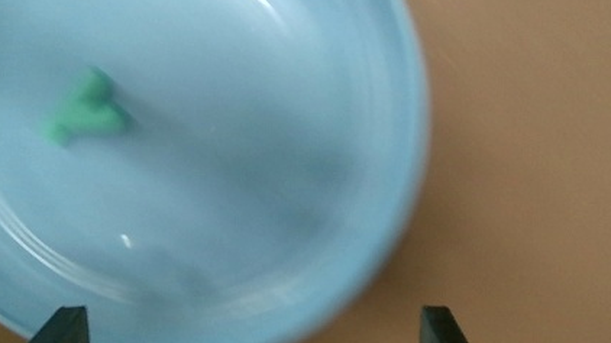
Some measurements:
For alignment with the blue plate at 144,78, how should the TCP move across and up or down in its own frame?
46 millimetres left and 68 millimetres up
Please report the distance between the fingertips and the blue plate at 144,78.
100 millimetres
